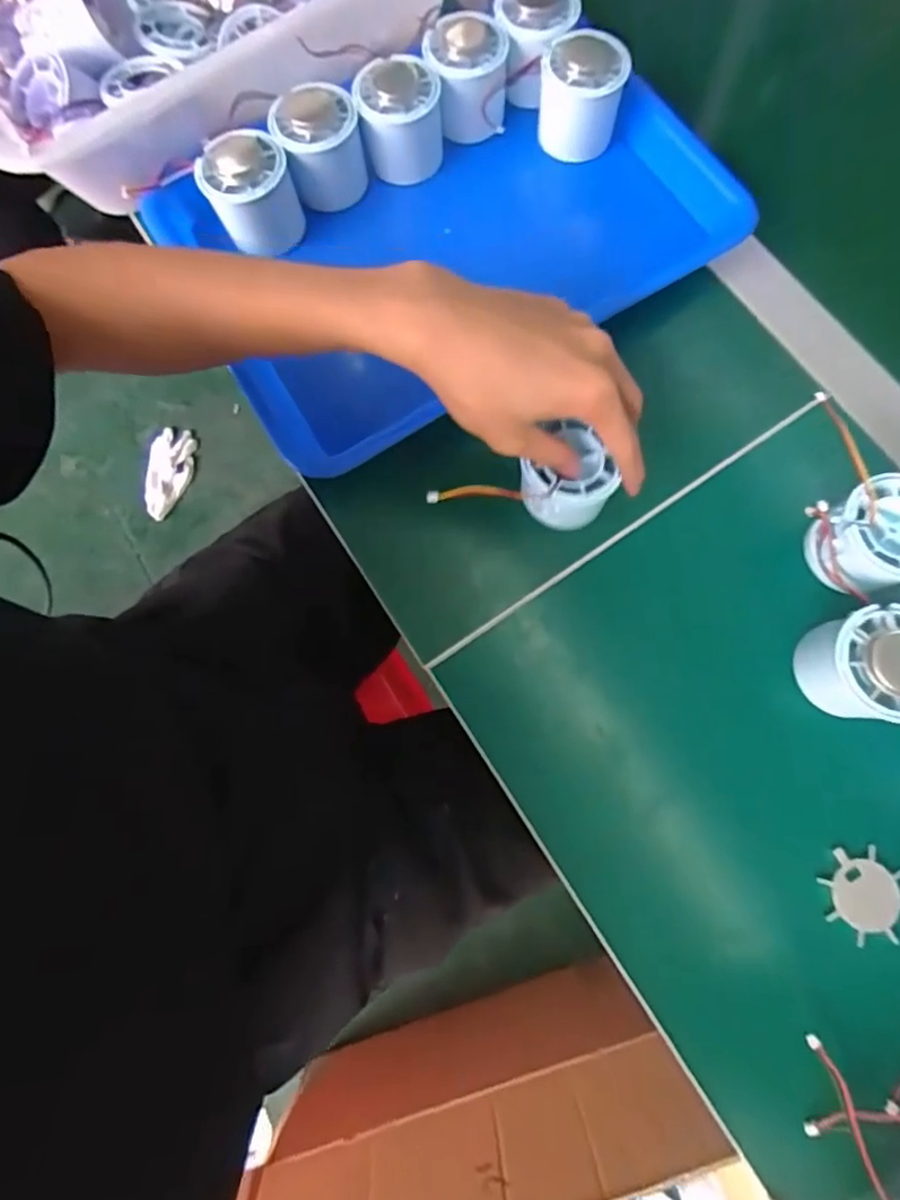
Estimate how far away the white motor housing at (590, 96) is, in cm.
43.3
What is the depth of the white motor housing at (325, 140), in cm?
42.8
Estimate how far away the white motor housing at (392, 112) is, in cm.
43.0
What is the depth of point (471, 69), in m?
0.408
